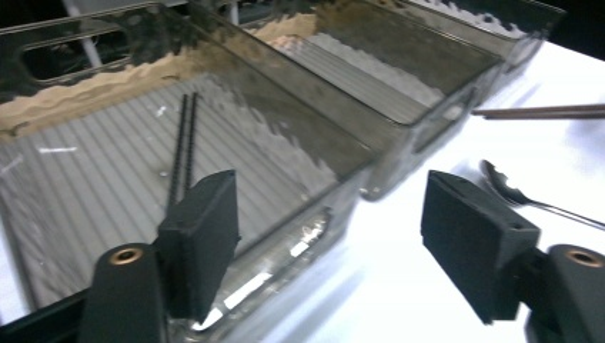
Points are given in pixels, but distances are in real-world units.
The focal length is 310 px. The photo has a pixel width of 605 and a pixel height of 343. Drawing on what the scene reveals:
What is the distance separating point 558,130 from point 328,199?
0.317 meters

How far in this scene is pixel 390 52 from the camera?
0.343 m

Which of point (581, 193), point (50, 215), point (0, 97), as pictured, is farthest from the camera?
point (581, 193)

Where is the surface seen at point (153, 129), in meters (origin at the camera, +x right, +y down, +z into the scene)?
(-0.132, -0.038, 0.273)

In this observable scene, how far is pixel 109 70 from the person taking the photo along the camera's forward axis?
0.934 feet

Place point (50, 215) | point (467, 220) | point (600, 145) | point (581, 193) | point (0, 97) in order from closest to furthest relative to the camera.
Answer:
point (467, 220)
point (50, 215)
point (0, 97)
point (581, 193)
point (600, 145)

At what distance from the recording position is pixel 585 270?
0.059m

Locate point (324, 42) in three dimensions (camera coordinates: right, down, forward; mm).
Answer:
(29, -170, 405)

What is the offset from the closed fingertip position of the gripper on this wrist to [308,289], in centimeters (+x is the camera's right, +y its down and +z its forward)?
(-0.6, 6.5, 7.8)

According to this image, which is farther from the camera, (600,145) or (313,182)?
(600,145)

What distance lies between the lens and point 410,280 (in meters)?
0.201

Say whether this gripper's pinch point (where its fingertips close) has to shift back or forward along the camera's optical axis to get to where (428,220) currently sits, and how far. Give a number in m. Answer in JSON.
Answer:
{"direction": "back", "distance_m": 0.019}

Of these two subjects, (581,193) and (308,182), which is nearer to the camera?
(308,182)

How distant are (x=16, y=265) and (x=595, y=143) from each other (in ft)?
1.501

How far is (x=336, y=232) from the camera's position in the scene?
19.7 cm

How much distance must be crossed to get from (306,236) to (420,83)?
242 mm

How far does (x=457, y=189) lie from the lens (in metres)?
0.084

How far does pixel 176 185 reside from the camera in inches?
9.16

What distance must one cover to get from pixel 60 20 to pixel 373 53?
0.297 m

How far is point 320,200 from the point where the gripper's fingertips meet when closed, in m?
0.031

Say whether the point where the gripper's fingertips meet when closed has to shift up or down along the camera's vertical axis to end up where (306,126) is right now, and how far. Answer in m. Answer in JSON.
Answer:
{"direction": "up", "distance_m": 0.037}

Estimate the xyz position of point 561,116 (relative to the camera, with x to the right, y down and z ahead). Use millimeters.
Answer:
(286, -61, 340)

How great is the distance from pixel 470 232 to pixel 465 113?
0.241 m

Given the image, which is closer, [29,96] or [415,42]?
[29,96]

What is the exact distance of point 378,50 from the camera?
0.354 meters

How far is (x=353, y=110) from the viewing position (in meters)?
0.202

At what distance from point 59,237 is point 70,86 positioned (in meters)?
0.148
